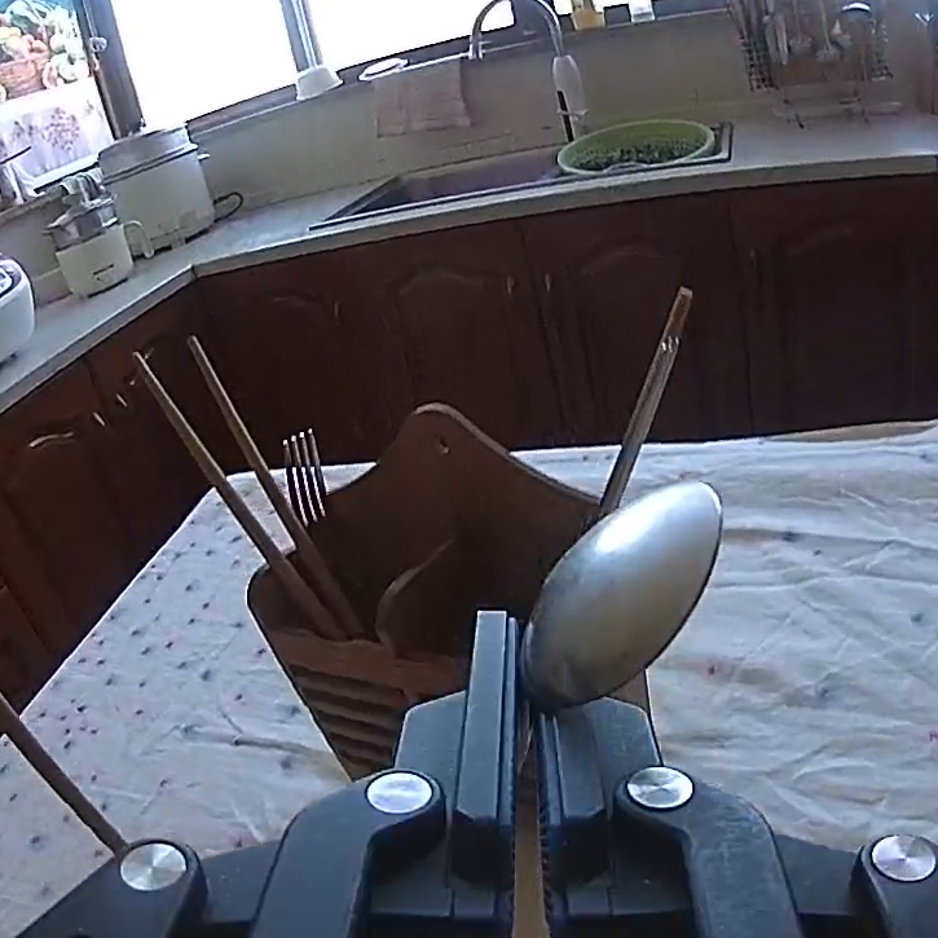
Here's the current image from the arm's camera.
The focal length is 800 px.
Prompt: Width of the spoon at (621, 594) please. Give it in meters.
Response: 0.019 meters

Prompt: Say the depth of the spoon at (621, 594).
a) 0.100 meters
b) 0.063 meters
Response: a) 0.100 meters

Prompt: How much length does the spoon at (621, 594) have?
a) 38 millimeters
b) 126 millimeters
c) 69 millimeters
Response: a) 38 millimeters

